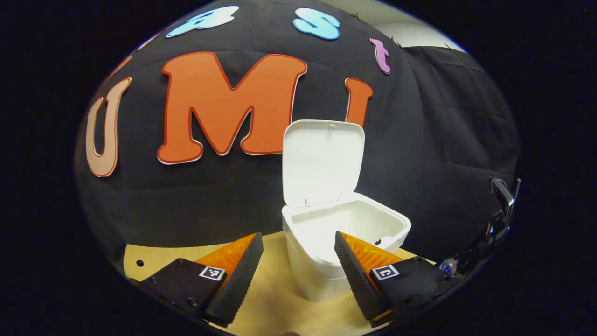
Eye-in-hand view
So which is further, the surface at (271, 152) or the surface at (247, 117)?
Answer: The surface at (271, 152).
So which is further, the surface at (378, 159) or the surface at (355, 245)?
Answer: The surface at (378, 159).
Depth to the surface at (212, 182), please. (in cm)
Answer: 31.9 centimetres.
